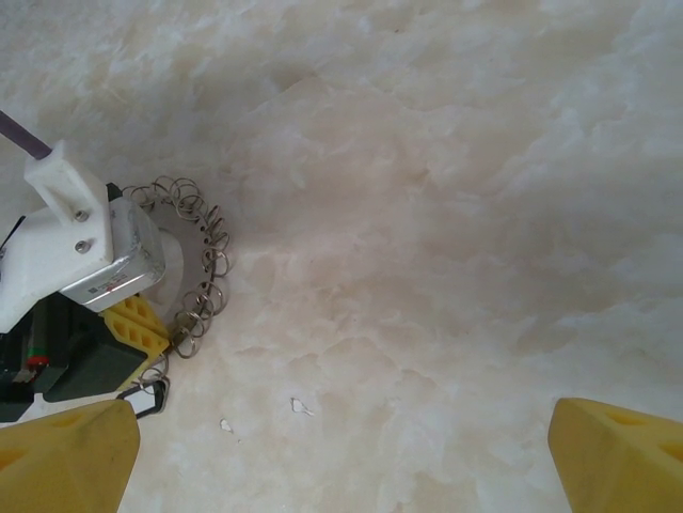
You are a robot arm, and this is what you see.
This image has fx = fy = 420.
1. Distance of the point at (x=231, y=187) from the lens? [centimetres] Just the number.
31.7
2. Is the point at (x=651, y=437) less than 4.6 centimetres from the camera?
no
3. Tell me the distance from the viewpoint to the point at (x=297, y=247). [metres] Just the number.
0.276
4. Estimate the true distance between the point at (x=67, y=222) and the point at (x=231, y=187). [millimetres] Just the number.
139
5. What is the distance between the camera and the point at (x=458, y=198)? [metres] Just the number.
0.241
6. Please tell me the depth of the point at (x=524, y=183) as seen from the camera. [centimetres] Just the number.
22.9
